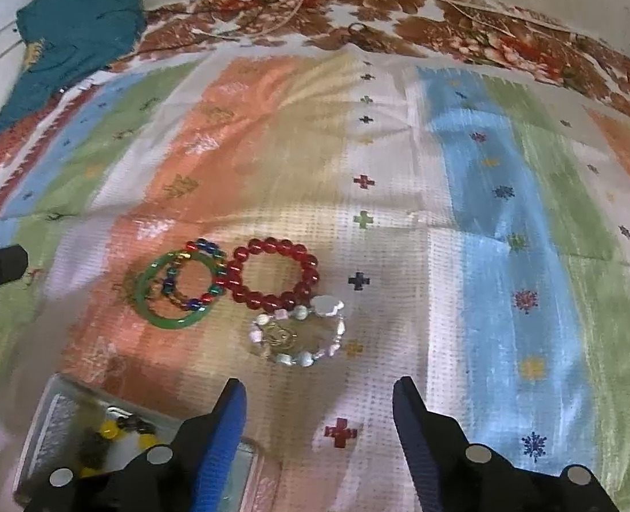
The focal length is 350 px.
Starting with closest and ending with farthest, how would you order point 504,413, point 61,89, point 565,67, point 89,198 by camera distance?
1. point 504,413
2. point 89,198
3. point 565,67
4. point 61,89

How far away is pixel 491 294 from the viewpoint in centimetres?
25.5

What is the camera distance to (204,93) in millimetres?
468

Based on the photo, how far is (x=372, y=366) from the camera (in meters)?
0.23

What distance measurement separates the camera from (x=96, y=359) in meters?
0.23

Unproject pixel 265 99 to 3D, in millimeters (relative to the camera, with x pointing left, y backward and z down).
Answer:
(68, -446, -215)

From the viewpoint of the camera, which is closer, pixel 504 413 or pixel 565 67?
pixel 504 413

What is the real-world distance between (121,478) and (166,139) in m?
0.42

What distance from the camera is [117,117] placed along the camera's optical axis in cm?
46.5

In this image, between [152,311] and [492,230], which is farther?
[492,230]

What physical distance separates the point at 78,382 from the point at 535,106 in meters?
0.66

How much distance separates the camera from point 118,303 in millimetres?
265

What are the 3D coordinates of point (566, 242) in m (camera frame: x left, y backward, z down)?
(-0.249, -0.287, -0.023)

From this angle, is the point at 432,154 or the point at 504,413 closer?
the point at 504,413

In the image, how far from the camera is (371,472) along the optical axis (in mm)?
179

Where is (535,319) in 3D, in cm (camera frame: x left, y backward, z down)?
(-17.7, -24.0, 4.6)

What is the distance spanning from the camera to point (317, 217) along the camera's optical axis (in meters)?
0.30

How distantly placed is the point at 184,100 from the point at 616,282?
588 mm

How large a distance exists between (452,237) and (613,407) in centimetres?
20.4

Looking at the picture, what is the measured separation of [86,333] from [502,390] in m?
0.33

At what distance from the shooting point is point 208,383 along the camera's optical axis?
226mm

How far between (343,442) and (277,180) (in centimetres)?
24.1

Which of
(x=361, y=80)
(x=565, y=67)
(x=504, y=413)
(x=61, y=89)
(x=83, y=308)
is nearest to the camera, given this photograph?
(x=504, y=413)
